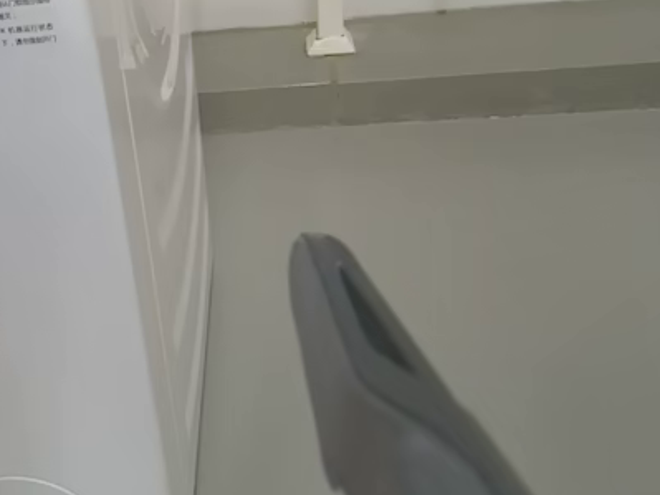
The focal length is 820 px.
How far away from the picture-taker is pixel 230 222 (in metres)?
1.04

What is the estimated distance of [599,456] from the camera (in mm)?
753

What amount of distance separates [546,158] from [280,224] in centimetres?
37.2

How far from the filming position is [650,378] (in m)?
0.83

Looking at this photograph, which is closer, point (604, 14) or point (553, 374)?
point (553, 374)

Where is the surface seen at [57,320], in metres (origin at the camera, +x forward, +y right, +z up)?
(0.462, -0.156, -0.045)

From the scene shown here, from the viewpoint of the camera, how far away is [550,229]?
1023mm

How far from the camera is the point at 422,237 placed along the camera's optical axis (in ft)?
3.32

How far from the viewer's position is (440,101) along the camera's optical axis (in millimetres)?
1225

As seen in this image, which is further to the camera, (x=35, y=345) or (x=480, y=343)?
(x=480, y=343)

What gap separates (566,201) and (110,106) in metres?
0.79

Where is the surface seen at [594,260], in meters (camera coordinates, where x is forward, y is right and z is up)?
(0.975, 0.270, -0.008)

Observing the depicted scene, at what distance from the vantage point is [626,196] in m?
1.08

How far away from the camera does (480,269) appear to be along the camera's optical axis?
964 millimetres

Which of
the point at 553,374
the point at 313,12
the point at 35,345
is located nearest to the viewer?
the point at 35,345

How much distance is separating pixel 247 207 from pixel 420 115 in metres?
0.32

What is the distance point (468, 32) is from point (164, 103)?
2.730 ft

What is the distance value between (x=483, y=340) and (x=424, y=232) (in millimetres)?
190

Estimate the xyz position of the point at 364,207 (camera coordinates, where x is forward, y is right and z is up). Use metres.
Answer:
(1.064, 0.040, 0.051)

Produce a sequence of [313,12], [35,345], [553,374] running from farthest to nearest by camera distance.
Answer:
[313,12] > [553,374] > [35,345]

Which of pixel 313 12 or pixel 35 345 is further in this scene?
pixel 313 12

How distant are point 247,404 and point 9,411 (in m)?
0.31

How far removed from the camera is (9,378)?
48.7 centimetres
